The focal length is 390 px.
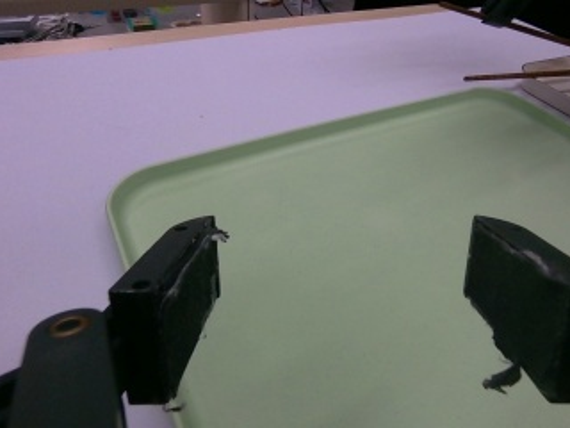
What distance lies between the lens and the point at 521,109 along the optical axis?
35.9cm

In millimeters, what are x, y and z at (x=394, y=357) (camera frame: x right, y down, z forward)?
(53, 69, 182)

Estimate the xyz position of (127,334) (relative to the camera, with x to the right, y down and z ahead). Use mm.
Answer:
(-27, 21, 69)

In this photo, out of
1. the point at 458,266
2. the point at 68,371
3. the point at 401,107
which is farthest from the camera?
the point at 401,107

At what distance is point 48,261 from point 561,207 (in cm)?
33.3

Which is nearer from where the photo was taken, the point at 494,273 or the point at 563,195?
the point at 494,273

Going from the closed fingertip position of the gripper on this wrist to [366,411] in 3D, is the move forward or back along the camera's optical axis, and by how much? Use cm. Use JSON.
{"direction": "forward", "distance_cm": 5.2}

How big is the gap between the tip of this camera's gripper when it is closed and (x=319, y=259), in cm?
11.2

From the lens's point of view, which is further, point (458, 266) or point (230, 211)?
point (230, 211)

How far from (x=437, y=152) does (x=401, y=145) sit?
0.029 m

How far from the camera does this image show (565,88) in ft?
1.326

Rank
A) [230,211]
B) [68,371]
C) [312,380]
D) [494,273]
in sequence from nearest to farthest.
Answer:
[68,371] < [494,273] < [312,380] < [230,211]

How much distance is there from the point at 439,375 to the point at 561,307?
0.127m

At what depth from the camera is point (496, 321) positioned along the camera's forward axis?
87 mm

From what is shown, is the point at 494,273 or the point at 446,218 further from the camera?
the point at 446,218

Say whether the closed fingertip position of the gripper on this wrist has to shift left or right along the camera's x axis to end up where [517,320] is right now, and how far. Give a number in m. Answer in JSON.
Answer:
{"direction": "right", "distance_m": 0.032}

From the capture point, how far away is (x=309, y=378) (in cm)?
17.4

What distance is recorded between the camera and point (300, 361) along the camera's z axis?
180 mm

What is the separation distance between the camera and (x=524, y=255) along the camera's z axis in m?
0.078

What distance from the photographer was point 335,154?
0.296 meters

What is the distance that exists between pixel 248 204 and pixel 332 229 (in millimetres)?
57

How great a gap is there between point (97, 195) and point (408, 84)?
31.2cm

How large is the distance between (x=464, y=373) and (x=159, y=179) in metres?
0.212

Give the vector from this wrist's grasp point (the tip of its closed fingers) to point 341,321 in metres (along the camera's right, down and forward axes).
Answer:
(0.011, 0.047, 0.082)

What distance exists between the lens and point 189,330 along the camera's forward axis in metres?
0.080

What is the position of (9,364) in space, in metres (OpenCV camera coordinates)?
(-0.120, 0.066, 0.177)

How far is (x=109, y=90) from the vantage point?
1.165 feet
